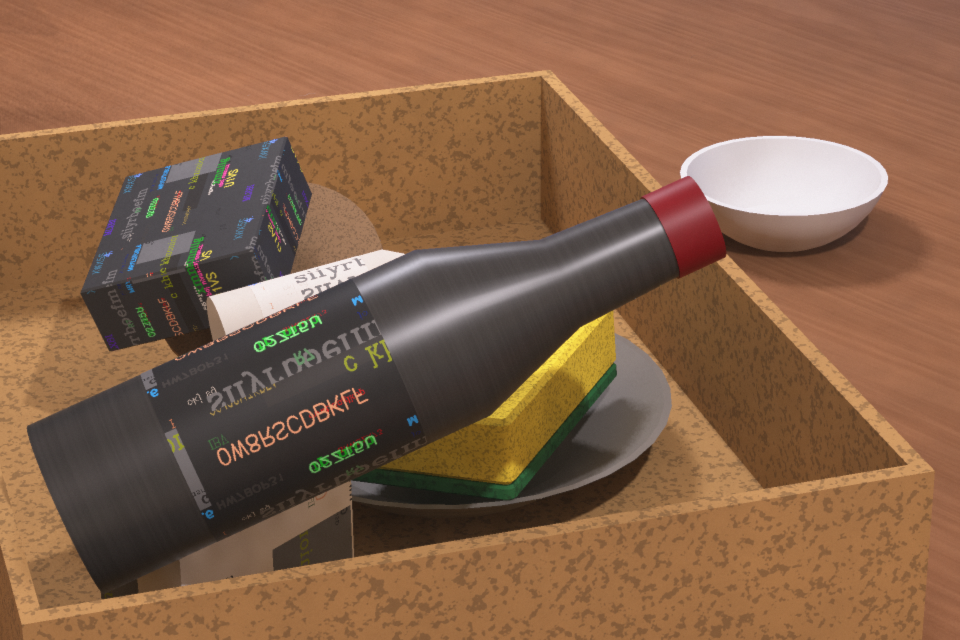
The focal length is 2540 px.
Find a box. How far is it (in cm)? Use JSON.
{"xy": [194, 240], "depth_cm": 96.7}
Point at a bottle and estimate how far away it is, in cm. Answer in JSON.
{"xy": [344, 382], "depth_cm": 80.3}
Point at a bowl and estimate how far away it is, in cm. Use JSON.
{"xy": [786, 189], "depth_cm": 122.0}
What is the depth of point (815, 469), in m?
0.920
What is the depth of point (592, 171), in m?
1.121
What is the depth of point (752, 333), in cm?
96.2
